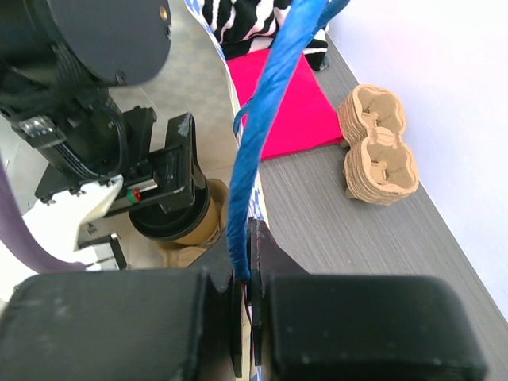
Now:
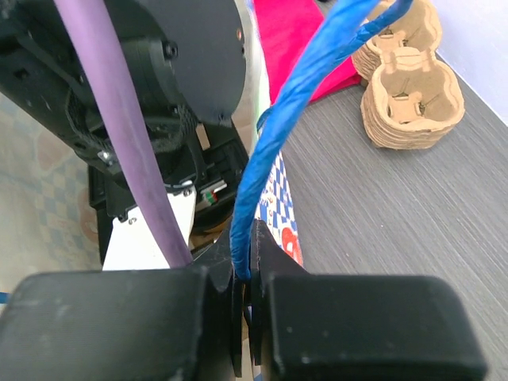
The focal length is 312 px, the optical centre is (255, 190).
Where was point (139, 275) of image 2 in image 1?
on the gripper
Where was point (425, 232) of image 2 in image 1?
[378, 270]
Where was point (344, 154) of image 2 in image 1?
[324, 198]
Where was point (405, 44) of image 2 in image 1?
[377, 124]
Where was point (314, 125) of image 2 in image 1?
[304, 170]
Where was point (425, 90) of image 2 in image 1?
[390, 161]
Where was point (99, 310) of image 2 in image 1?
on the gripper
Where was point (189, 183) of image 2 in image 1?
moved
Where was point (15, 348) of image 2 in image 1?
on the gripper
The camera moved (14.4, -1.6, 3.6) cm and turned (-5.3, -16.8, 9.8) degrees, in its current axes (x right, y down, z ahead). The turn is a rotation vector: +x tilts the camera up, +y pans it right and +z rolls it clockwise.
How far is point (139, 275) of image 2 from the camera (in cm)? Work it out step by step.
Match in image 1: it moves with the camera, so can't triangulate
Estimated depth ~ 3.5 cm
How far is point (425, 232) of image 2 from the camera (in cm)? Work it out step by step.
Match in image 1: (378, 270)
Lens distortion: small
With the camera's turn undone = (378, 270) rotated by (5.3, 16.8, -9.8) degrees = (510, 218)
Disparity in x = 510 - 425 = 85 px
Pixels from centre = 510 - 255 = 255 px
Depth = (focal length * move right - pixels from centre * move ahead) / disparity = (312 * 14.4 - 255 * 3.6) / 85 = (4492.8 - 918) / 85 = 3574.8 / 85 = 42.1 cm
